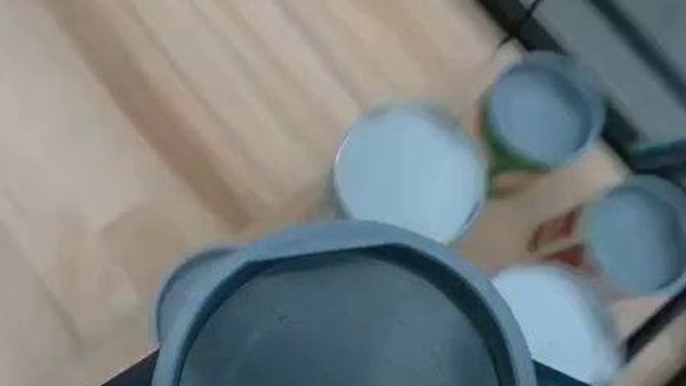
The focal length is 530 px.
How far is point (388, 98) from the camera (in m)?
0.394
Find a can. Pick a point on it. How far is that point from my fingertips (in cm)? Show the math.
Where the fingertips would meet: at (338, 363), depth ≈ 10.9 cm
Can: at (628, 238), depth ≈ 28.3 cm
Forward = object depth − fingertip depth = 28.3 − 10.9 = 17.4 cm
Right of the fingertips ≈ 17.4 cm
Down from the fingertips ≈ -3.7 cm
Straight-line distance = √(forward² + right² + down²) = √(17.4² + 17.4² + (-3.7)²) = 24.9 cm
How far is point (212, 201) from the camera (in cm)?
36.7
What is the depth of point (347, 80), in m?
0.394
